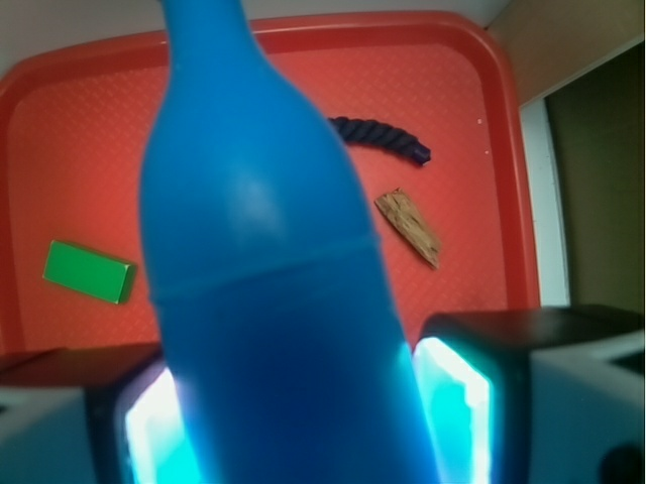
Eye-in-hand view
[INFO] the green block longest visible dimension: 65 millimetres
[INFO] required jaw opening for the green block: 31 millimetres
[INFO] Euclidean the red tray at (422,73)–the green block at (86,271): 294 millimetres
